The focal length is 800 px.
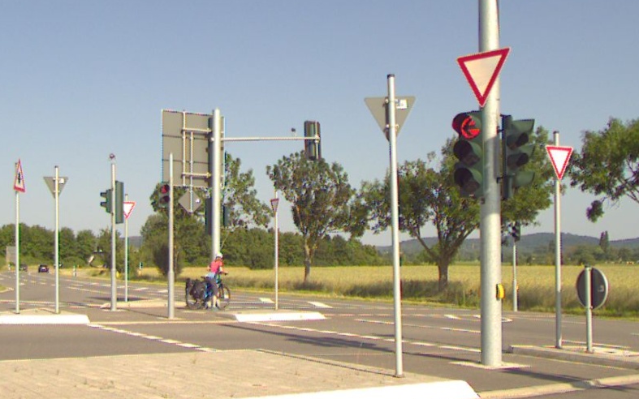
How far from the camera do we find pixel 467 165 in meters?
11.4

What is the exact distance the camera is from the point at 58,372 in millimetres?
7842

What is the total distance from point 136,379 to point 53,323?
8254mm

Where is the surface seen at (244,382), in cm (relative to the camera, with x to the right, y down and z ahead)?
(-74, 172, 773)

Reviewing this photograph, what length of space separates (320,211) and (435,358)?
49.2 metres

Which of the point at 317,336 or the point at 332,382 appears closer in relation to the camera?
the point at 332,382

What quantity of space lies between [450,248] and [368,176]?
702 centimetres

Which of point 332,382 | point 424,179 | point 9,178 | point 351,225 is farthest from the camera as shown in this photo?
point 351,225

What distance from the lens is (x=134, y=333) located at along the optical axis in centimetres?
1384

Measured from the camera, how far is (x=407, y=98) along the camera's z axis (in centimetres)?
934

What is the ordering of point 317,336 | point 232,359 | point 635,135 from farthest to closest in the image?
point 635,135
point 317,336
point 232,359

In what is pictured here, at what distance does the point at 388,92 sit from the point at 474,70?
2.95m

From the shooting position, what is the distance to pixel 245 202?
233 ft

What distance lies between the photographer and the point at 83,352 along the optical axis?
9.89 m

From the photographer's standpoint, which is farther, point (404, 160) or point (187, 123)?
point (404, 160)

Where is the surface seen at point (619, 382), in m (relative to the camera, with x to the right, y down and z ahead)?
(3.41, 2.05, 9.78)

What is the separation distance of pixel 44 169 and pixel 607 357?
11956mm

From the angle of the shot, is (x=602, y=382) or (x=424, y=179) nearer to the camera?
(x=602, y=382)

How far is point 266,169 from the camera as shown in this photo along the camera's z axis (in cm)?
5856

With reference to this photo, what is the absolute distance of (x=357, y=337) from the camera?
46.8ft

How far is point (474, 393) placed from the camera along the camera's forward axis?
27.8 feet

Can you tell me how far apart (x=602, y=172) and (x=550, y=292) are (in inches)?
273

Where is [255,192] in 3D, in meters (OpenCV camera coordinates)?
(-6.05, -0.63, 73.99)
